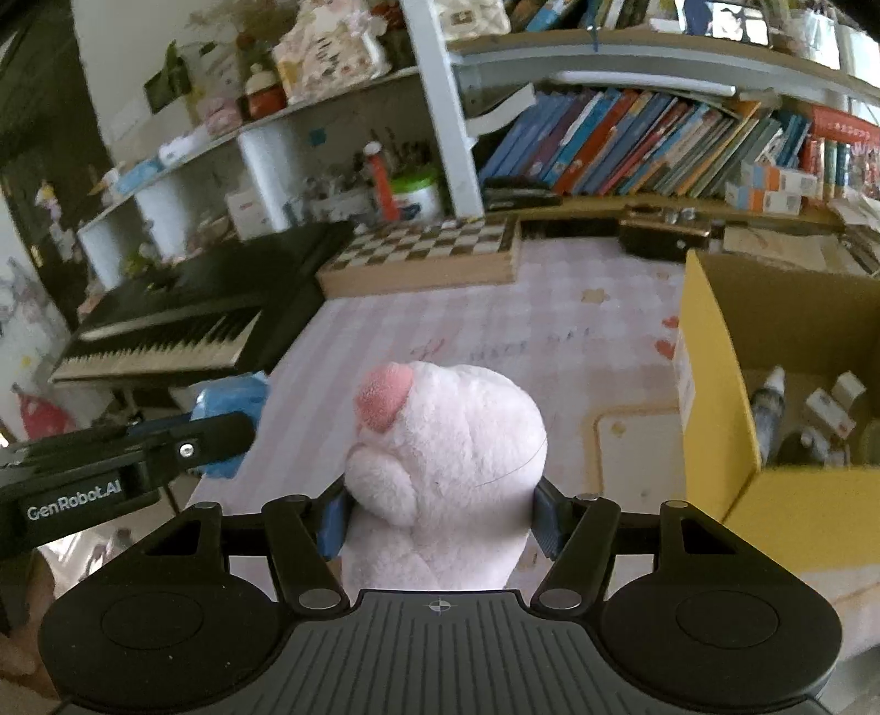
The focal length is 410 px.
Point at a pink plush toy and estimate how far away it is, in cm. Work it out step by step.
Position in the image: (444, 465)
Edges: (345, 479), (534, 487)
Span in pixels = √((534 − 345)² + (487 − 479)²) = 189 px
Real span ≈ 5.3 cm
Depth = focal length × real span / span in pixels = 410 × 5.3 / 189 = 11.5 cm
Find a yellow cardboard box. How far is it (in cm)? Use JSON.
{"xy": [753, 316], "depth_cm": 27.9}
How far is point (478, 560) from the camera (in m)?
0.109
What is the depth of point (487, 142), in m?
0.613
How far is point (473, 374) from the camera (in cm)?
11.6
